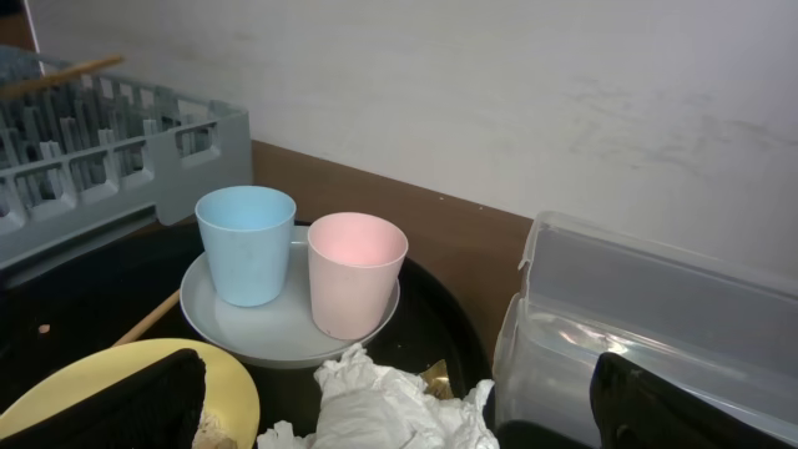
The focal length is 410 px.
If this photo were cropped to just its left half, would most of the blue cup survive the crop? yes
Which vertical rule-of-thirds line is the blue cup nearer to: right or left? left
